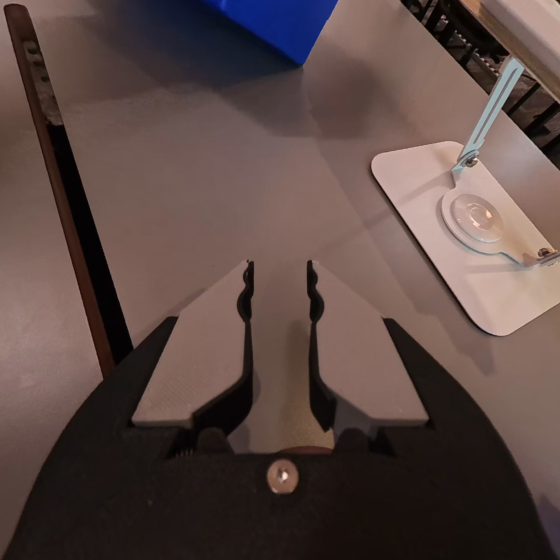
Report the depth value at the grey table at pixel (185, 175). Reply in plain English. Approximately 9.8 inches.
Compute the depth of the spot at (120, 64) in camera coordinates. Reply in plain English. Its depth is about 11.4 inches.
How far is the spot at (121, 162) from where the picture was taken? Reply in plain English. It's roughly 9.4 inches from the lens.
